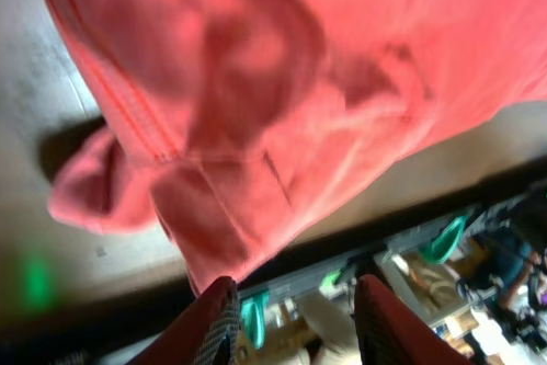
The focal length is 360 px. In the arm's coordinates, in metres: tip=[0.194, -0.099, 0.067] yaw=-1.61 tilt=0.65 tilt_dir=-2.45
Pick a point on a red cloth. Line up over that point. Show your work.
Red cloth: at (273, 113)
Where the gripper would land: (213, 128)
Error right in the image ≈ 0.024 m
Error up in the image ≈ -0.001 m
Image right, in the arm's axes = (cos(yaw), sin(yaw)) = (cos(-1.61), sin(-1.61)) = (-0.039, -0.999)
Image up, in the arm's axes = (-sin(yaw), cos(yaw)) = (0.999, -0.039)
Move = error right × image right + error up × image up = 0.024 × (-0.039, -0.999) + (-0.001) × (0.999, -0.039) = (-0.002, -0.024) m
New position = tip + move = (0.194, -0.099) + (-0.002, -0.024) = (0.192, -0.123) m
Distance to move = √((-0.002)² + (-0.024)²) = 0.024 m
Lined up already (within 0.02 m)? 0.024 ≥ 0.02, so no
